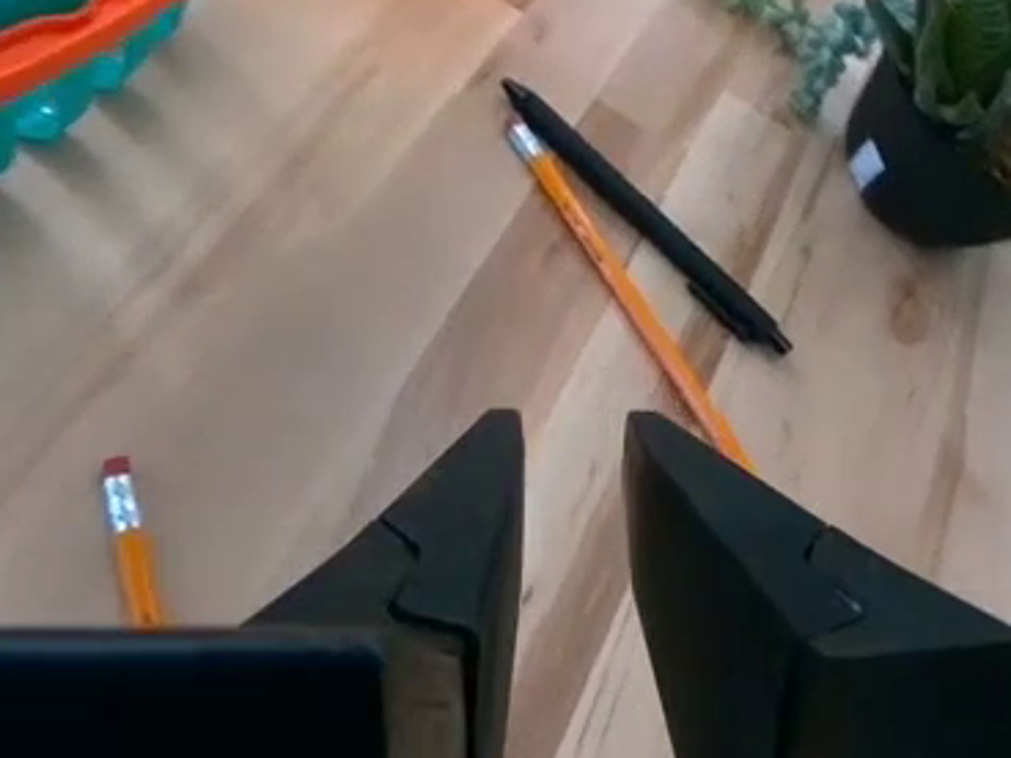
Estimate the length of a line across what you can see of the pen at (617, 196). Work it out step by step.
Physical span ≈ 14.6 cm
Opposite edges: (504, 88), (782, 354)
Span in the image = √((782 − 504)² + (354 − 88)²) = 385 px
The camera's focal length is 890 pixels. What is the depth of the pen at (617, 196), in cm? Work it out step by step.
Depth = focal length × physical span / span in the image = 890 × 14.6 / 385 = 33.8 cm
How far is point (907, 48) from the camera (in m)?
0.340
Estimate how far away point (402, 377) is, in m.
0.276
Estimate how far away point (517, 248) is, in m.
0.315
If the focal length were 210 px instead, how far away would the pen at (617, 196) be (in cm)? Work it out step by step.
Depth = focal length × physical span / span in the image = 210 × 14.6 / 385 = 8.0 cm
